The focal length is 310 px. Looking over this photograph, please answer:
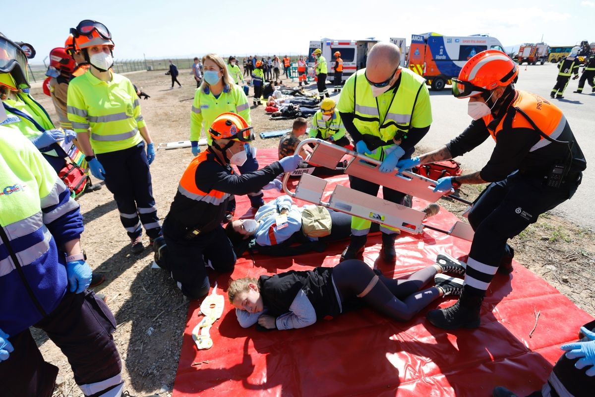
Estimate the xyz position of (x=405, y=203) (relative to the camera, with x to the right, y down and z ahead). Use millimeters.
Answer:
(1407, 61, 4020)

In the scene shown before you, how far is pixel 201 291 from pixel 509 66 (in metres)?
3.38

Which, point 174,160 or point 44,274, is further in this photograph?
point 174,160

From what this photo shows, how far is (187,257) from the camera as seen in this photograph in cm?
322

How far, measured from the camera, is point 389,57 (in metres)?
2.64

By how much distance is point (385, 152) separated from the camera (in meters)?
3.16

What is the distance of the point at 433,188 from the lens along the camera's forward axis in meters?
3.19

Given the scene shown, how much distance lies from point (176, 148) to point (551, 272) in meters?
8.75

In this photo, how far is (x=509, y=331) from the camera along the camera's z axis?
2.72m

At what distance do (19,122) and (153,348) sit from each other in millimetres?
2481

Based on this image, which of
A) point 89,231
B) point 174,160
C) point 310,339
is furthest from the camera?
point 174,160

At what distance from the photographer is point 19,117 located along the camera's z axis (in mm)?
2920

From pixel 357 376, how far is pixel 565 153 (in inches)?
91.3

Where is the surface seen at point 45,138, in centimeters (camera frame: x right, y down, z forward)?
(-256, -61, 312)

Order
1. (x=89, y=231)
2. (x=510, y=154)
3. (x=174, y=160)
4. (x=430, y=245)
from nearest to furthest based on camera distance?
(x=510, y=154) → (x=430, y=245) → (x=89, y=231) → (x=174, y=160)

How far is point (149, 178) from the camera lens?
395cm

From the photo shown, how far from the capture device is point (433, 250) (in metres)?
3.86

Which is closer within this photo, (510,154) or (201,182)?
(510,154)

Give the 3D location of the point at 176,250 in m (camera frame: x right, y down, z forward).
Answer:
(-1.26, 0.55, 3.22)

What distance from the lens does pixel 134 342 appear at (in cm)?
290

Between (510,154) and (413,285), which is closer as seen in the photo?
(510,154)

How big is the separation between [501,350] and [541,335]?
0.44 m

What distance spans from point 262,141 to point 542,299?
25.1ft
